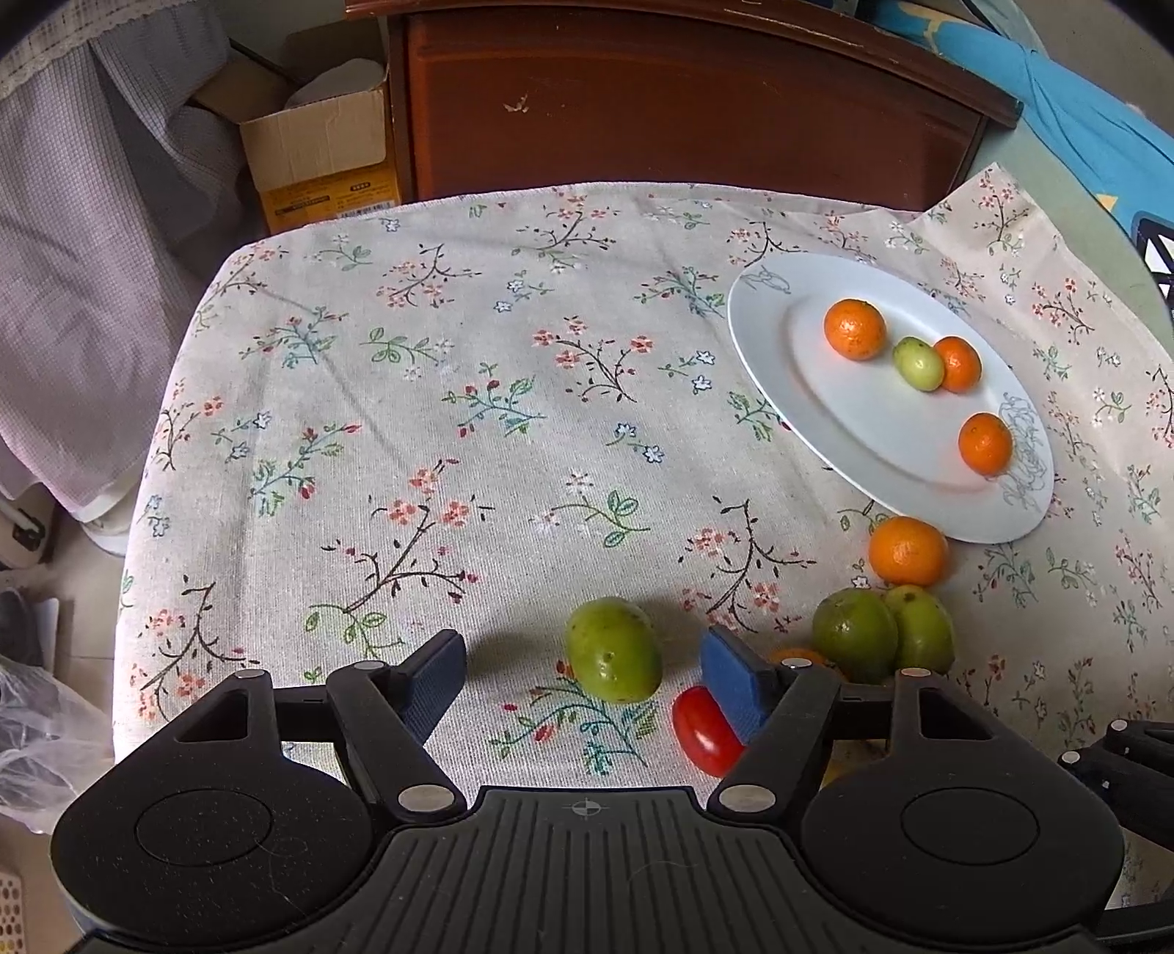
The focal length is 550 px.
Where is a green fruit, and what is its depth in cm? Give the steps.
Position in the image: (613, 650)
Endpoints: (596, 600), (628, 703)
Apparent size = sqrt((628 - 596)^2 + (703 - 600)^2) = 108 px
Physical size ≈ 3.2 cm
Distance = focal length * physical size / apparent size = 550 * 3.2 / 108 = 16.3 cm
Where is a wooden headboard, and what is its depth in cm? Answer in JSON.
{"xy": [689, 110], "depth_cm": 27.8}
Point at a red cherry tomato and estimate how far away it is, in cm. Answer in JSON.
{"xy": [706, 729], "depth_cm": 14.5}
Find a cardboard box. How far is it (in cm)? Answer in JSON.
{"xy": [323, 162], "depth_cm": 34.7}
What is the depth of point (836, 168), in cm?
32.6
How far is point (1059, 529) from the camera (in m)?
0.21
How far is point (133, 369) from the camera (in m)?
0.34
